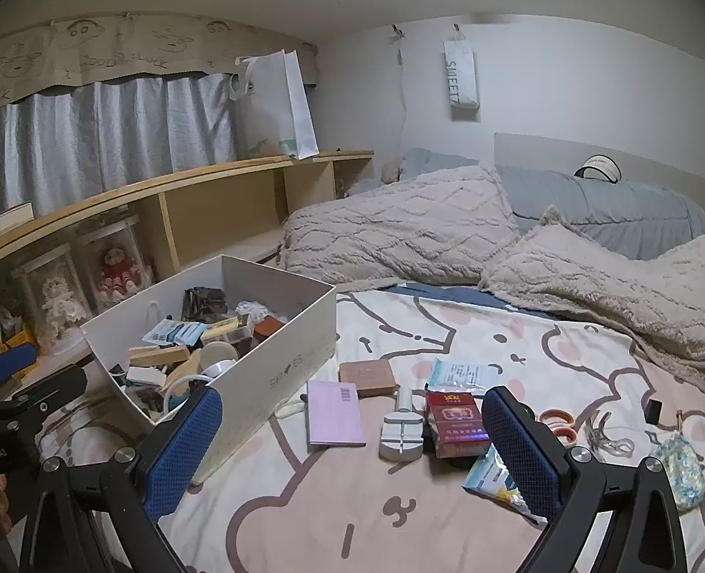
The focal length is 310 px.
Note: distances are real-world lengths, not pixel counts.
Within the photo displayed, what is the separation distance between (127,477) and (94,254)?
77.1 centimetres

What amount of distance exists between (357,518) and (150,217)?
0.740 m

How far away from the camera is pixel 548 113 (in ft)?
2.955

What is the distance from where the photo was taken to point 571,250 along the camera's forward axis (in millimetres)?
596

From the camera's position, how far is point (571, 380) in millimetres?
355

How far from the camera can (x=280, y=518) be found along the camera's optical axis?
0.227 m

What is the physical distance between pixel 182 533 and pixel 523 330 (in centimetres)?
57.0

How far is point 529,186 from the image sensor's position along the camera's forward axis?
817mm

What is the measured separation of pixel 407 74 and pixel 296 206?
0.779m

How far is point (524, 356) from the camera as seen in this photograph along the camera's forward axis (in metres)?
0.426

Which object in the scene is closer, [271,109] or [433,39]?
[271,109]

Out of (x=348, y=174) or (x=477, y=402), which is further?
(x=348, y=174)

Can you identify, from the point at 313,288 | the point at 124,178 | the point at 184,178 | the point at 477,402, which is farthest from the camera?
the point at 124,178

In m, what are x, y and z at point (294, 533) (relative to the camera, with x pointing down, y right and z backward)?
(0.225, -0.054, -0.213)

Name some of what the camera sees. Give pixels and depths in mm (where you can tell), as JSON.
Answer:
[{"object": "white box", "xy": [275, 371], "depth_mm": 349}, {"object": "red packet", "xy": [454, 420], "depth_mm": 287}, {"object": "small floral pouch", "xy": [680, 465]}, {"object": "grey duvet", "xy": [625, 210]}, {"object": "tangled chain", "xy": [601, 439]}, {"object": "purple booklet", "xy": [335, 411], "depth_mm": 347}]

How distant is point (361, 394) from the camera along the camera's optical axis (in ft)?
1.299

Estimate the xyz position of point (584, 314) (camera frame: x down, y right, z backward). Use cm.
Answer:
(4.5, 42.5, -44.7)

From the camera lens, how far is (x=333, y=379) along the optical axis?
16.99 inches
